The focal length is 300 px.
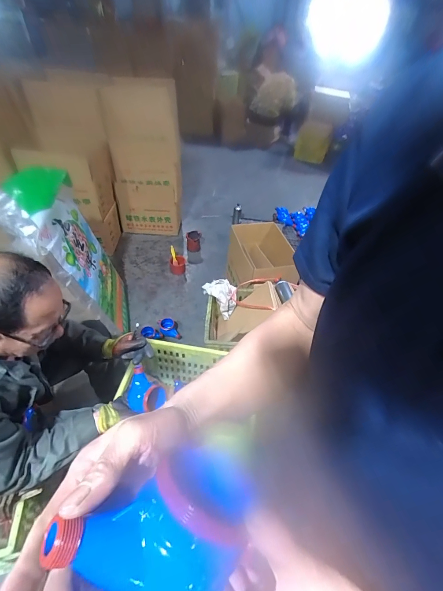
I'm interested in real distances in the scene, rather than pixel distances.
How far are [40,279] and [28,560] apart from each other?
501 millimetres

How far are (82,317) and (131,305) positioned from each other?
470 millimetres

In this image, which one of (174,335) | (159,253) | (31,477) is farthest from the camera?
(159,253)

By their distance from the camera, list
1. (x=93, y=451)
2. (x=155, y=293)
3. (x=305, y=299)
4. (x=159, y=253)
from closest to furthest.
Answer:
(x=93, y=451)
(x=305, y=299)
(x=155, y=293)
(x=159, y=253)

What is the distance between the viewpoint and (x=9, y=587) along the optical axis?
0.159 m

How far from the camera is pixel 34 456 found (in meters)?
0.707

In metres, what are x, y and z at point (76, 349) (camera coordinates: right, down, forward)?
(-0.436, 0.162, 0.910)

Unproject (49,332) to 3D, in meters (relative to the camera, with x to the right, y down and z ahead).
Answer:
(-0.355, 0.076, 0.625)

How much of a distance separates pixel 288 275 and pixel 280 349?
115.0 centimetres

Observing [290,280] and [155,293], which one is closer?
[290,280]

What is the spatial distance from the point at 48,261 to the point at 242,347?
0.974 m

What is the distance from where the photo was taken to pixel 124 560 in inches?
7.35

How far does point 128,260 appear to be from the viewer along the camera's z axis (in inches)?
75.42

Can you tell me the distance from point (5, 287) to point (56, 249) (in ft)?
2.187

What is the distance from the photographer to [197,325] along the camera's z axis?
1611 mm

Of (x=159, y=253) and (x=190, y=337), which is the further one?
(x=159, y=253)

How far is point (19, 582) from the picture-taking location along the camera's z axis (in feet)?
0.528

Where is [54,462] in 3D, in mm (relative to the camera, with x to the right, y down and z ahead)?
(-391, 391, 711)

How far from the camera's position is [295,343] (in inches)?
13.57

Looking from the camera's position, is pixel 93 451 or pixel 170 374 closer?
pixel 93 451

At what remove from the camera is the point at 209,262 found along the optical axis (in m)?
2.060

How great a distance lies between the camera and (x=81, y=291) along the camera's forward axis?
1.224 meters

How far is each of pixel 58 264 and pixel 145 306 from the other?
0.662 metres
